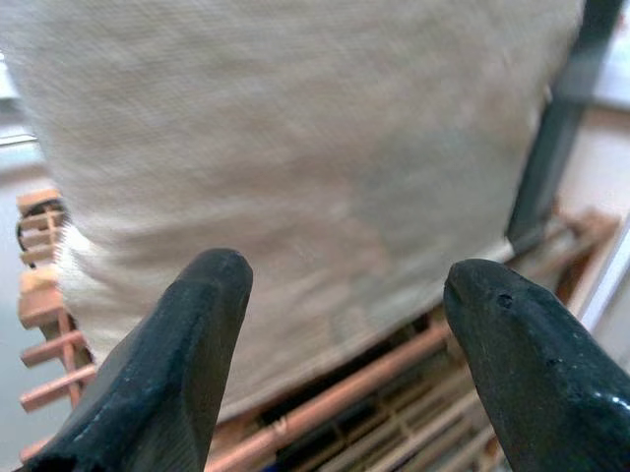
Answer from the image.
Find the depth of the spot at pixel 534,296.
Approximately 7.2 centimeters.
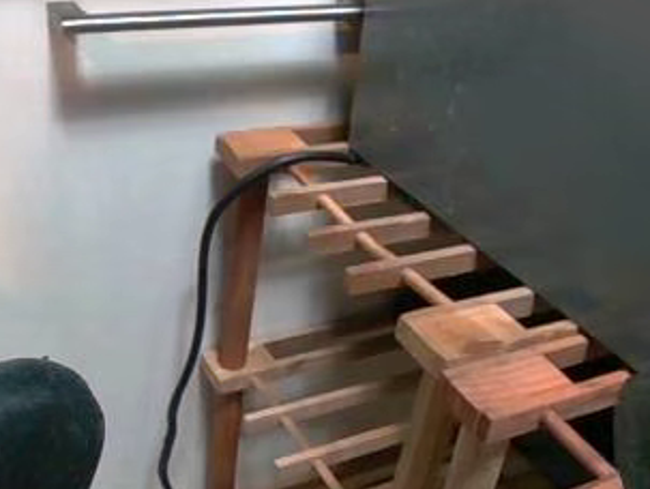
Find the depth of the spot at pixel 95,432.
Approximately 10.0 centimeters.
